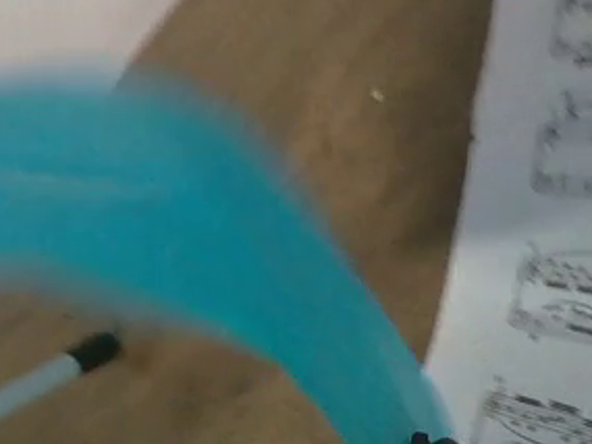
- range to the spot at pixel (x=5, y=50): 20.1 in.
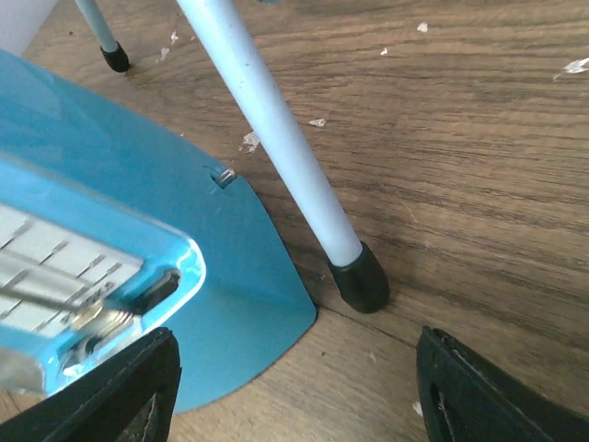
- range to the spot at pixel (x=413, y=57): 7.4 in.
